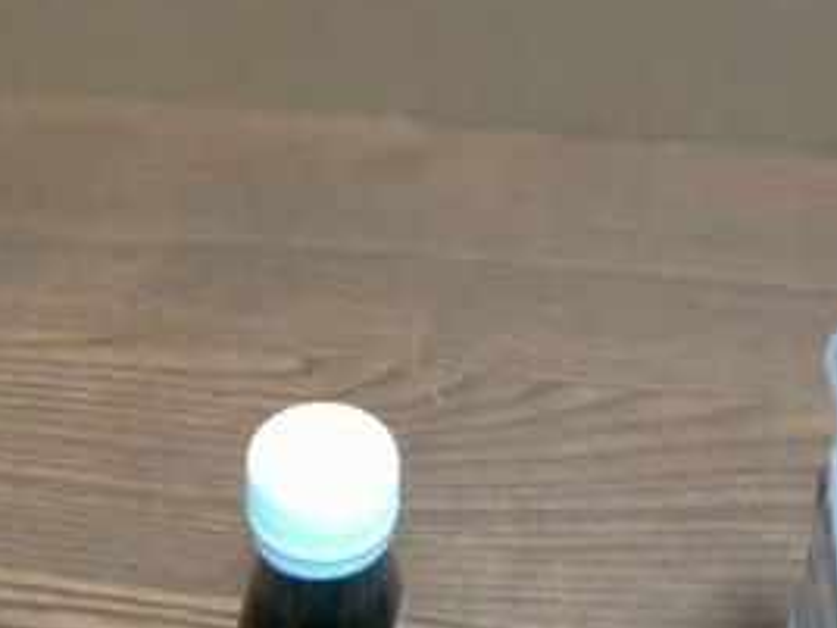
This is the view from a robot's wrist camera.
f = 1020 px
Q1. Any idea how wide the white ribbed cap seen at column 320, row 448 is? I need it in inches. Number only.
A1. 1.1

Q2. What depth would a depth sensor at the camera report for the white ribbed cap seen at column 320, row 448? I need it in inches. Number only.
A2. 7.7

